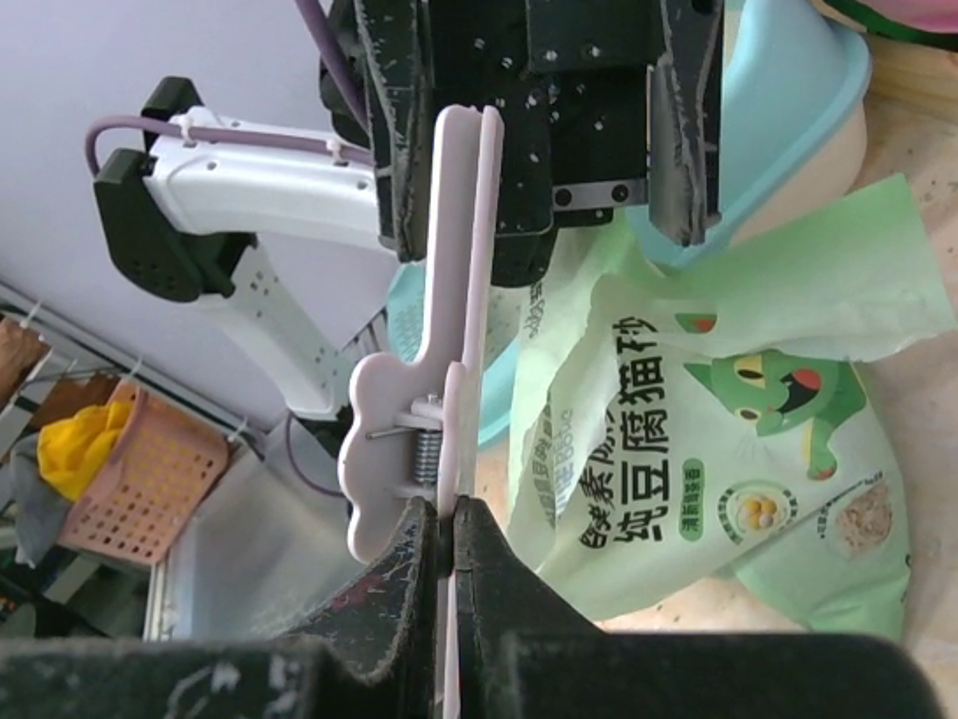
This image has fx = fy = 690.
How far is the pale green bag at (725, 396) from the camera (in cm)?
36.6
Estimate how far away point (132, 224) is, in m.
0.440
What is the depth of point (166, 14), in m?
0.720
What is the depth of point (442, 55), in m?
0.235
